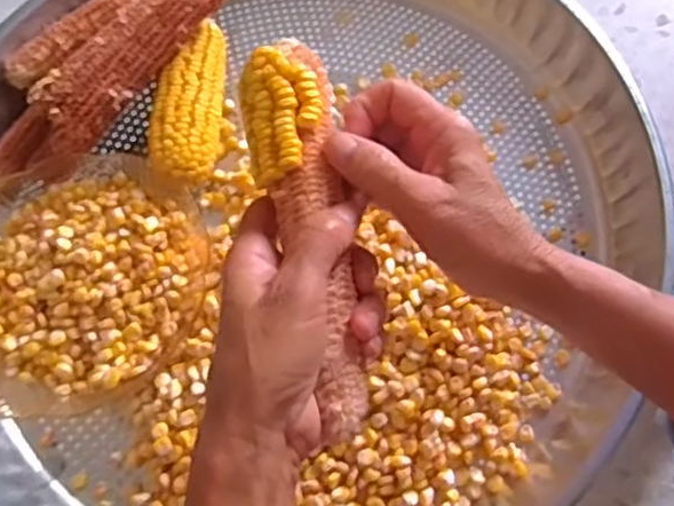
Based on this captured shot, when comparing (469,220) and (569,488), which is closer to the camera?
(469,220)

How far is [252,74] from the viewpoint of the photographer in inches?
13.95

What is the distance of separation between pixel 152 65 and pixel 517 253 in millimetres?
311

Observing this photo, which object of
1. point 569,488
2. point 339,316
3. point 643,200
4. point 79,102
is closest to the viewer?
point 339,316

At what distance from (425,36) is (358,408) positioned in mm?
344

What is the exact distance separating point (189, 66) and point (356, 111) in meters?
0.207

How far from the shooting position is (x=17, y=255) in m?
0.508

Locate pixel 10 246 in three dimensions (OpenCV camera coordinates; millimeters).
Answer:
(-217, -8, 513)

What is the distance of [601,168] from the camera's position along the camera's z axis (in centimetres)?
48.4

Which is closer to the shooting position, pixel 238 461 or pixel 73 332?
pixel 238 461

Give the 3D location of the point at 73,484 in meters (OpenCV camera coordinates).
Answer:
(-0.157, 0.139, 0.473)

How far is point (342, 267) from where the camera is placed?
13.32 inches

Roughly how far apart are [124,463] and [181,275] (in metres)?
0.120

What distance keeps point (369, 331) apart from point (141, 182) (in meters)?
0.259

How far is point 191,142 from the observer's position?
1.639 feet

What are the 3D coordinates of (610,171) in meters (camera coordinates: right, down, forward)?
(0.201, -0.060, 0.477)

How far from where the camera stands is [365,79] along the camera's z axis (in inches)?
21.38

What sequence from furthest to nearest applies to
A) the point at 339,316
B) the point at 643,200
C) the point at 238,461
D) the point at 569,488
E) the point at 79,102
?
the point at 79,102 → the point at 643,200 → the point at 569,488 → the point at 339,316 → the point at 238,461

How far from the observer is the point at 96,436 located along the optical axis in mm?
487

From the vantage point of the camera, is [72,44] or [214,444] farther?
[72,44]

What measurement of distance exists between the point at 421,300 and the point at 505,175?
125 millimetres

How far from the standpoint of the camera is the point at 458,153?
1.085ft

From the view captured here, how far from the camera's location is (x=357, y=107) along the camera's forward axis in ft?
1.166
